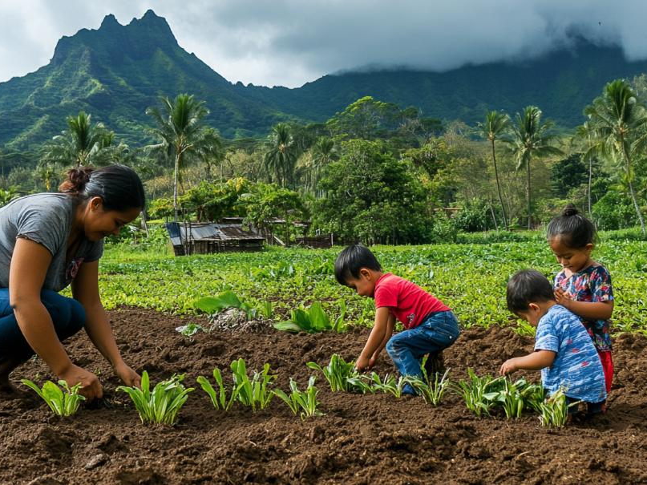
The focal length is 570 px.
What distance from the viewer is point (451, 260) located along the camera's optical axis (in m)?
13.9

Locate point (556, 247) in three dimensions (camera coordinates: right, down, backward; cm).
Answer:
(120, 2, -301)

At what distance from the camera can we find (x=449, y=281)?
26.1 ft

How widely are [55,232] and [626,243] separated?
19.6 meters

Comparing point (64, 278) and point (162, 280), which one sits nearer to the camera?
point (64, 278)

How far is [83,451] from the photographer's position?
87.3 inches

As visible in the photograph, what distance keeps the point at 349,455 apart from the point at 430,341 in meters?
1.27

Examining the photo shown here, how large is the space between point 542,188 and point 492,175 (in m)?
5.73

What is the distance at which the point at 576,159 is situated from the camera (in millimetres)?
51410

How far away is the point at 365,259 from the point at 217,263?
12.3 m

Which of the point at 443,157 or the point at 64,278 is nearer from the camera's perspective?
the point at 64,278

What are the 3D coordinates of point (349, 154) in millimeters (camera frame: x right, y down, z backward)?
(1294, -4355, -28297)

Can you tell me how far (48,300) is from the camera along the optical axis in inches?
107

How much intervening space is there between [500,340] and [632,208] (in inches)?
1554

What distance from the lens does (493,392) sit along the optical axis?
111 inches

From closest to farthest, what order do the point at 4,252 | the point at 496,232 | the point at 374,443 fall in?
the point at 374,443
the point at 4,252
the point at 496,232

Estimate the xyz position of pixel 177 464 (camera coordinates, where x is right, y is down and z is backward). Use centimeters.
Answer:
(-53, 81, -207)

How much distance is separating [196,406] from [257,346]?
4.39 feet

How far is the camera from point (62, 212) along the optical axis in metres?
2.59

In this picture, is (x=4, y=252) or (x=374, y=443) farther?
(x=4, y=252)

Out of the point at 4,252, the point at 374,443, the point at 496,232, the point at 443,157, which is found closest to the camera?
the point at 374,443

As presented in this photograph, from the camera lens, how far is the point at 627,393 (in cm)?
317

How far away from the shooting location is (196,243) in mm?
25610
